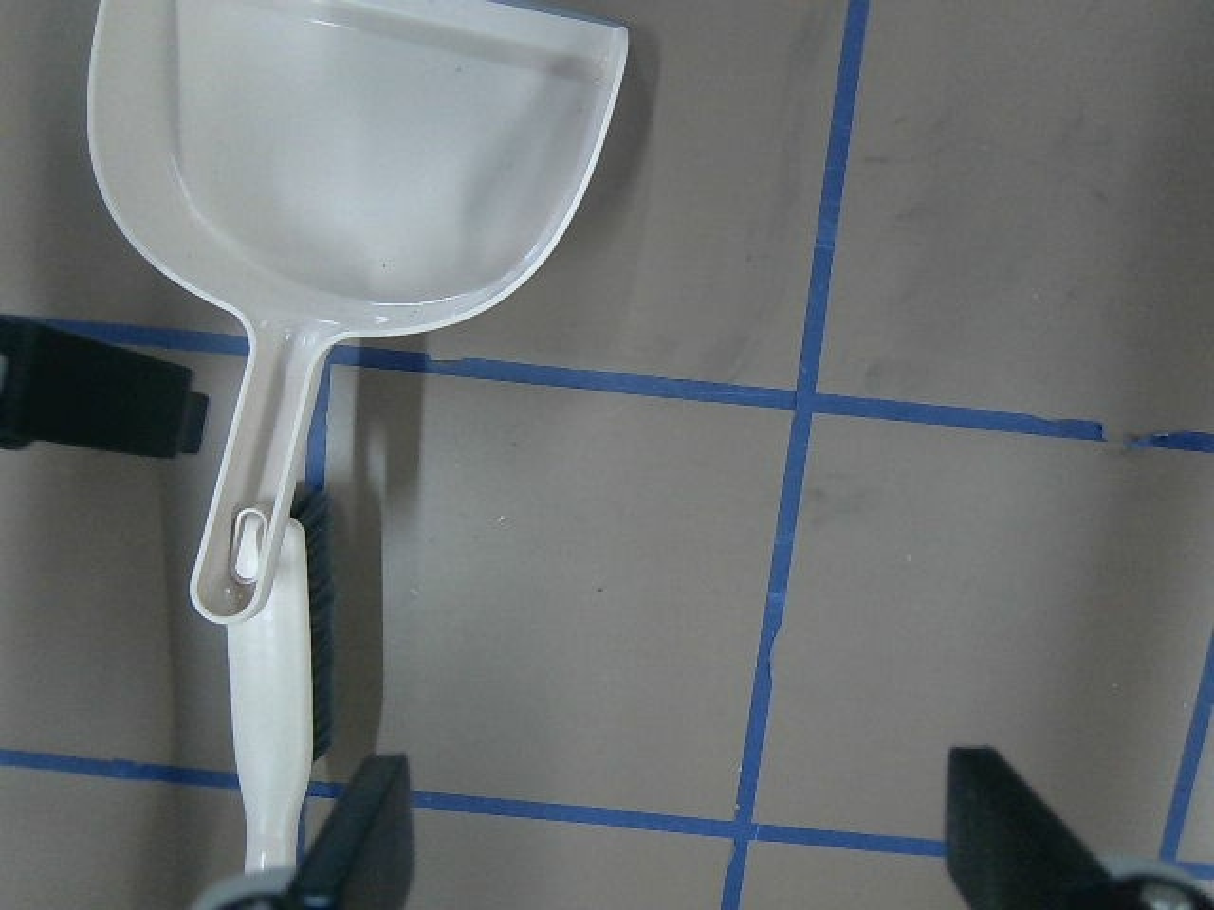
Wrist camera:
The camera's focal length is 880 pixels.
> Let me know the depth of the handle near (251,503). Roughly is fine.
37 cm
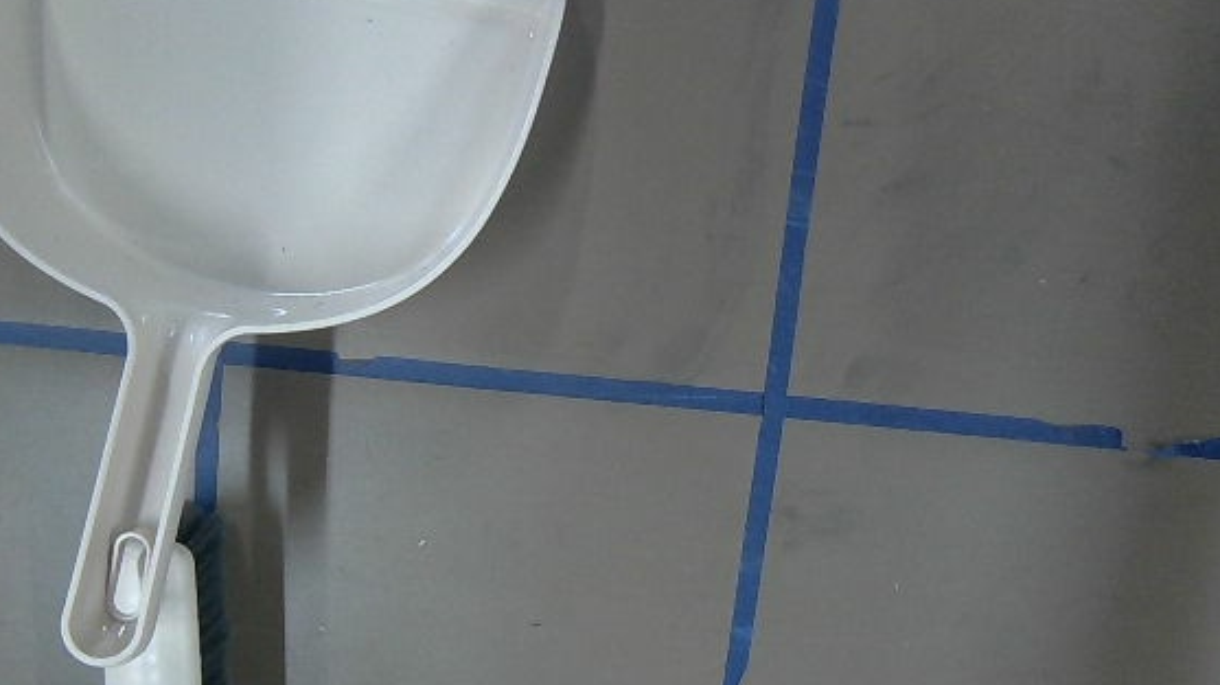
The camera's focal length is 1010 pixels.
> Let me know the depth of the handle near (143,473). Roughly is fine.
38 cm
